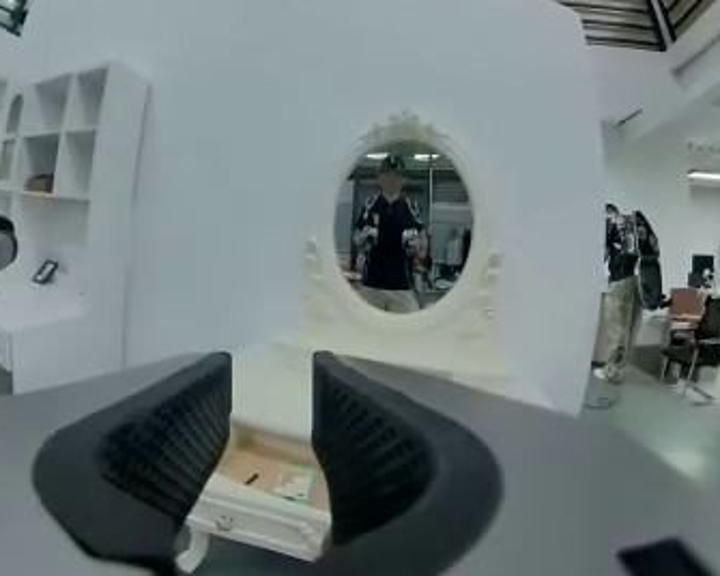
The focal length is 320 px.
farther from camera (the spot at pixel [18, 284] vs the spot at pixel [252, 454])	spot at pixel [18, 284]
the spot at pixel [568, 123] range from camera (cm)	95.3
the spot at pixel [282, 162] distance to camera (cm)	112.2
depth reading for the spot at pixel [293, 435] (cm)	78.7
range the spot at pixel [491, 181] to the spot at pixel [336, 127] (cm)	56.0
